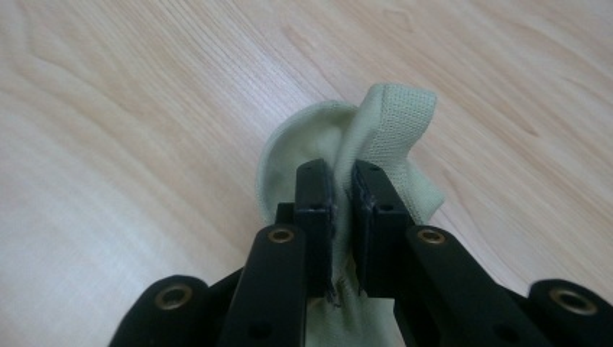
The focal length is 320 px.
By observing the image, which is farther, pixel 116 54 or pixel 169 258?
pixel 116 54

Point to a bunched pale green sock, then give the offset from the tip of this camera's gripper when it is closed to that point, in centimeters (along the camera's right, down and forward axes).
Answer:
(393, 114), offset (2.1, -2.6, -0.5)

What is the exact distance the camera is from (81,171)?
0.141 metres

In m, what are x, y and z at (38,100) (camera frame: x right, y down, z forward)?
(-0.127, -0.035, 0.148)

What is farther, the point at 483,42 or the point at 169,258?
the point at 483,42

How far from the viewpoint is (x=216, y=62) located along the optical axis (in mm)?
165

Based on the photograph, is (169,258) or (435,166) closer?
(169,258)

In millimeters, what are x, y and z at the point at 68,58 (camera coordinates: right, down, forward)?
(-119, -57, 156)

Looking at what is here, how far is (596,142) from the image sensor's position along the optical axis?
17.9 centimetres

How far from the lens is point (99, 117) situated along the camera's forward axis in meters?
0.149

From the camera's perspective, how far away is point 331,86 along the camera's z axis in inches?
6.64

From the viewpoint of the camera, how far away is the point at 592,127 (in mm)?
181

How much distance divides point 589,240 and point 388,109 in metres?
0.141

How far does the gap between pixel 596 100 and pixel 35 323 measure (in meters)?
0.305

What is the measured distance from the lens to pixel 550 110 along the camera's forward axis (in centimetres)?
18.1

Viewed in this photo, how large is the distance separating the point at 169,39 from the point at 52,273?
4.82 inches

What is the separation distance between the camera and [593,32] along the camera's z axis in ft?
0.668

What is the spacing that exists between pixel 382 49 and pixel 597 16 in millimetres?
156
